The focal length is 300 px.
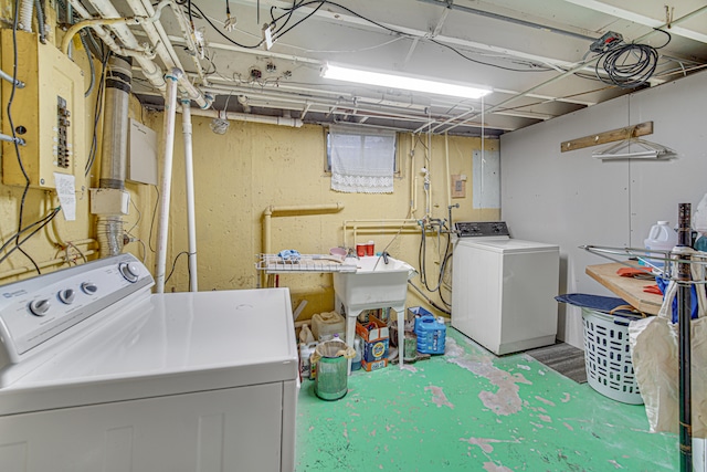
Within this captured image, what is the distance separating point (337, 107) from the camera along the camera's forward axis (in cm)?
270

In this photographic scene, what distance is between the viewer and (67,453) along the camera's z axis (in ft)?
2.34

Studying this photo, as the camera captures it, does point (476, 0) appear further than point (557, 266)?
No

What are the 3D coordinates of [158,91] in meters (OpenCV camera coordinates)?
(-1.48, -1.10, 2.30)

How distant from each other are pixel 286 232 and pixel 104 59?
5.98 ft

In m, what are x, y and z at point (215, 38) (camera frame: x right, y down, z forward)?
(-0.82, -1.18, 1.80)

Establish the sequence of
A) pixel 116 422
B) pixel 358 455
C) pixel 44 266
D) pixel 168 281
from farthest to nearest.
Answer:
pixel 168 281, pixel 358 455, pixel 44 266, pixel 116 422

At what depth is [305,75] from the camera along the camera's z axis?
2.26 meters

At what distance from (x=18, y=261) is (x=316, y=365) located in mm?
1770

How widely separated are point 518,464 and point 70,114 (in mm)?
2778

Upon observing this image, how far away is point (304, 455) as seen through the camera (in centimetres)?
167

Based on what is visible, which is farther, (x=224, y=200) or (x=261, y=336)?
(x=224, y=200)

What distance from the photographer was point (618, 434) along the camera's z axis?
1817mm

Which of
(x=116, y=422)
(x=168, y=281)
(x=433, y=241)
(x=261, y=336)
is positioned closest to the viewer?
(x=116, y=422)

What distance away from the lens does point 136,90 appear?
7.61ft

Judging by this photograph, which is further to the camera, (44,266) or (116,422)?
(44,266)

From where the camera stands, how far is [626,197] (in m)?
2.48

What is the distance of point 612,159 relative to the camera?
257 centimetres

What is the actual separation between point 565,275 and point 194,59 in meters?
3.57

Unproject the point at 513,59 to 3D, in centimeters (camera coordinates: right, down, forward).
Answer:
(109, -120, 206)

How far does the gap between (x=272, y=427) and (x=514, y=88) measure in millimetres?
2820

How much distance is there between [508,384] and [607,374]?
0.66 m

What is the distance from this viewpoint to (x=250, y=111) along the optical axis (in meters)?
2.90
